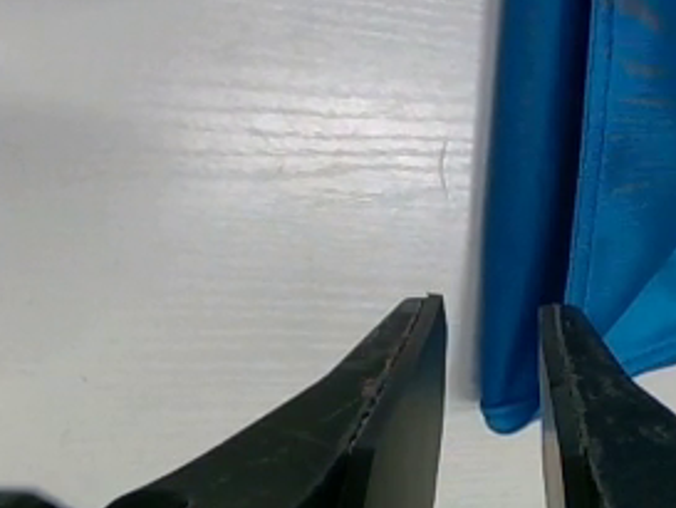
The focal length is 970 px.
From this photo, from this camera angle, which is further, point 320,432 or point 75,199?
point 75,199

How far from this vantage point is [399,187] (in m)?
0.248

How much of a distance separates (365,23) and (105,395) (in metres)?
0.108

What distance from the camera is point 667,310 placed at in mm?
295

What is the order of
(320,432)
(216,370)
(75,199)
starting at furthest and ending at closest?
(216,370) → (75,199) → (320,432)

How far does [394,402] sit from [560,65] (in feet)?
0.532

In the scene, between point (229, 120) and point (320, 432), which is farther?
point (229, 120)

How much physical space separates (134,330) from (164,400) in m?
0.021

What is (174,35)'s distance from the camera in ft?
0.703

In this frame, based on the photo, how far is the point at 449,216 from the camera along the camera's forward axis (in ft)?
0.845

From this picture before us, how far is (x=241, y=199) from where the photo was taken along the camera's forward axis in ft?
0.774

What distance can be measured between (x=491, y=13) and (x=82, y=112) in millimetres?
97

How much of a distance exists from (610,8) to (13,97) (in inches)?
5.54

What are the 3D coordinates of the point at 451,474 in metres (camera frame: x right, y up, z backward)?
(0.035, -0.067, -0.296)

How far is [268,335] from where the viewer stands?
25.4 cm

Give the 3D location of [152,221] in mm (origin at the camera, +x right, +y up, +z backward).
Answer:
(-41, 8, -231)

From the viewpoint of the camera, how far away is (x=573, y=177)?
0.854 ft

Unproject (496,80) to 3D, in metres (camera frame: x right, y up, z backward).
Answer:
(0.040, 0.044, -0.244)

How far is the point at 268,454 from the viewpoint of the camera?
8.9 centimetres

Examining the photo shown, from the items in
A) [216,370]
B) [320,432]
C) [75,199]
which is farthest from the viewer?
[216,370]

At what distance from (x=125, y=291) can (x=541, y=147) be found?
0.109 meters

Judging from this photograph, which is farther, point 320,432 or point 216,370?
point 216,370

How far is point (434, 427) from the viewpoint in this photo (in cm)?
14.5
